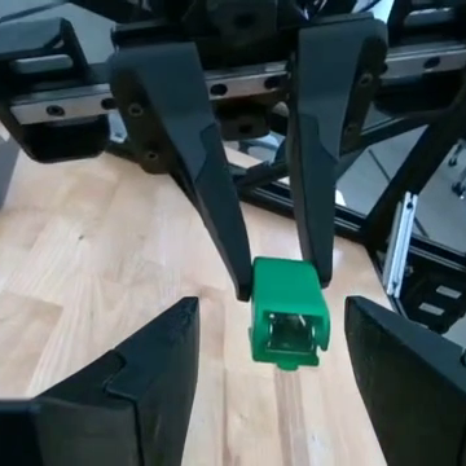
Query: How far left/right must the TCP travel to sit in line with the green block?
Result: 3 millimetres to the right
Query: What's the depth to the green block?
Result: 97 millimetres
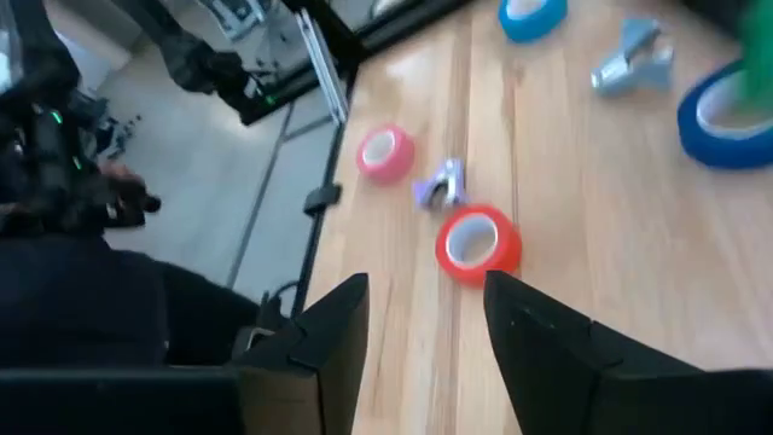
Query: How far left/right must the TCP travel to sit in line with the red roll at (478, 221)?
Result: 58 millimetres to the right
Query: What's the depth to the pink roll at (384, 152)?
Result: 415 millimetres
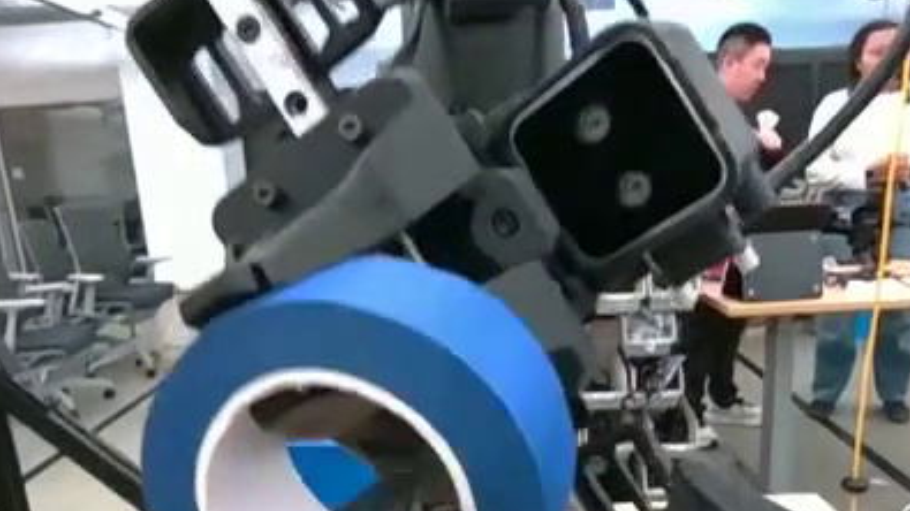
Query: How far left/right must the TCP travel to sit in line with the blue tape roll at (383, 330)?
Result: 21 millimetres to the left
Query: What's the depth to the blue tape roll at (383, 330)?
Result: 90 millimetres
